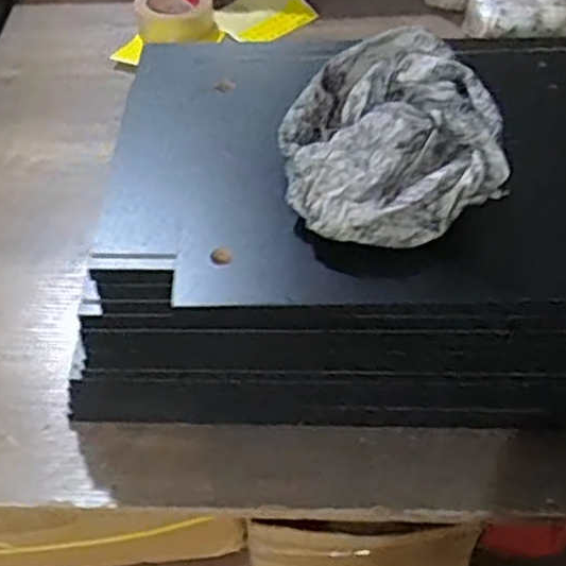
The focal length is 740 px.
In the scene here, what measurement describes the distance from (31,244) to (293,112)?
14.28 inches

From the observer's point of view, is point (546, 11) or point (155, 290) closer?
point (155, 290)

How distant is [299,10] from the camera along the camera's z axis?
1.09m

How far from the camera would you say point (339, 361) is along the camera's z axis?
21.71 inches

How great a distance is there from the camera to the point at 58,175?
0.85 metres

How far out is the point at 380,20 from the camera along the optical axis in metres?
1.09

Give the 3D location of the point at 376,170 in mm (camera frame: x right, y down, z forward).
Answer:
(59, -72, 479)

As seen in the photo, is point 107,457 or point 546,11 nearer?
point 107,457

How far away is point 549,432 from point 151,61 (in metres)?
0.48

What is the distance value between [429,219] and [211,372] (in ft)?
0.65

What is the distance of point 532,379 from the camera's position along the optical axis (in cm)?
57.9

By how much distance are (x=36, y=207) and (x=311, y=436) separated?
0.41m

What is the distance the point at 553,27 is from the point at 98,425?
0.81 meters

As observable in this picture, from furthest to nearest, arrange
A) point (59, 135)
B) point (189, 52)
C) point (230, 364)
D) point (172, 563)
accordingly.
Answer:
point (172, 563) → point (59, 135) → point (189, 52) → point (230, 364)

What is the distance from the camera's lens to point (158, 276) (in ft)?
1.61

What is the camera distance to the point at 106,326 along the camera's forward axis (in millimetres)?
517

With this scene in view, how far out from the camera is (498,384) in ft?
1.91

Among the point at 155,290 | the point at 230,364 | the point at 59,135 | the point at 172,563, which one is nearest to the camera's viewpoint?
the point at 155,290

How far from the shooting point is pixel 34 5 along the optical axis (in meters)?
1.12

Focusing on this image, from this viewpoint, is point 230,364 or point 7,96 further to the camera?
point 7,96

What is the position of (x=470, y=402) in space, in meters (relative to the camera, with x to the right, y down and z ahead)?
(0.147, 0.094, 0.601)

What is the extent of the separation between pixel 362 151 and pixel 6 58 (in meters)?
0.69

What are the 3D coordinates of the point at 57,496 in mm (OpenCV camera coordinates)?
(-175, 166, 569)
